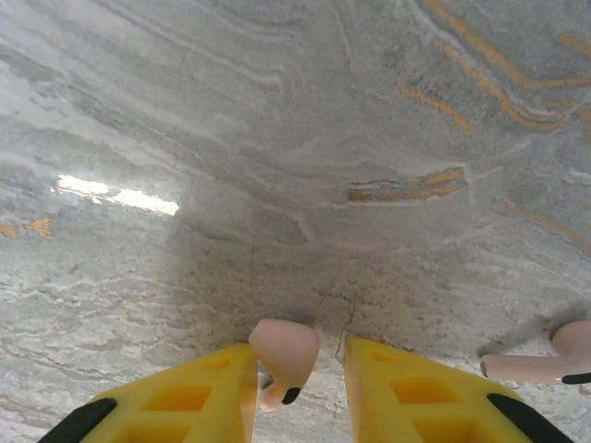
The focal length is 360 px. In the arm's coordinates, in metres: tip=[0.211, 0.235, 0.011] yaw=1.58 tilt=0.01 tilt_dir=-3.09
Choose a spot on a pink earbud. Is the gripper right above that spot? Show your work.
Pink earbud: pixel (284, 355)
Spot straight below the gripper: (300, 358)
Error right in the image ≈ -0.004 m
Error up in the image ≈ 0.007 m
Image right, in the arm's axes = (cos(yaw), sin(yaw)) = (cos(1.58), sin(1.58)) = (-0.009, 1.000)
Image up, in the arm's axes = (-sin(yaw), cos(yaw)) = (-1.000, -0.009)
Move = error right × image right + error up × image up = -0.004 × (-0.009, 1.000) + 0.007 × (-1.000, -0.009) = (-0.007, -0.004) m
Goal = tip + move = (0.211, 0.235) + (-0.007, -0.004) = (0.204, 0.231) m
Distance to move = √((-0.007)² + (-0.004)²) = 0.008 m
Lined up (within 0.02 m)? 0.008 < 0.02, so yes
